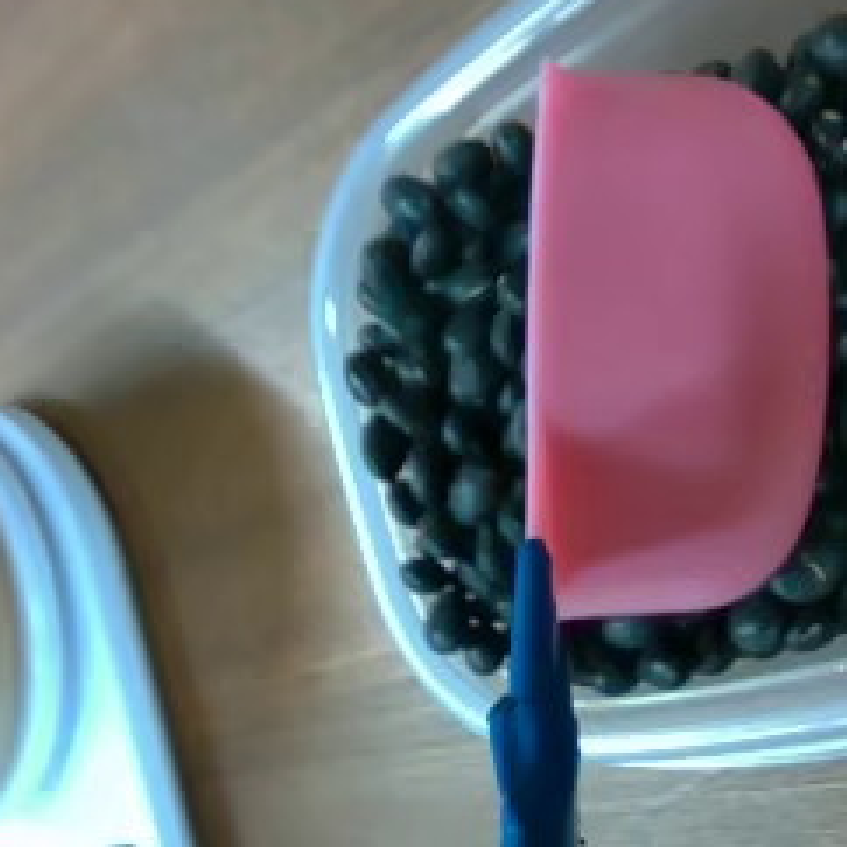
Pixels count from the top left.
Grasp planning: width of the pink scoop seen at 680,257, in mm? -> From the image, the width of the pink scoop seen at 680,257 is estimated at 37 mm.
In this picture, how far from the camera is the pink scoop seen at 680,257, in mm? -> Relative to the camera, the pink scoop seen at 680,257 sits at a depth of 136 mm.
